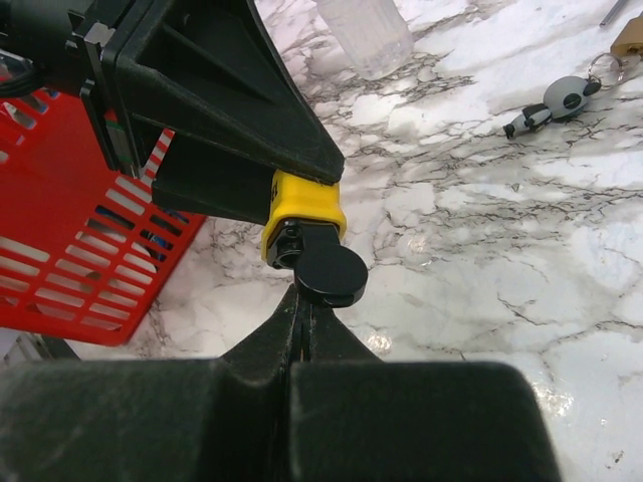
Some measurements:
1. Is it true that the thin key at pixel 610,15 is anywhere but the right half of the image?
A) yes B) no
B
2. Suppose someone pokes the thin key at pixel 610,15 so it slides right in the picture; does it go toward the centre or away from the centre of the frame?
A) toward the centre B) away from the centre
B
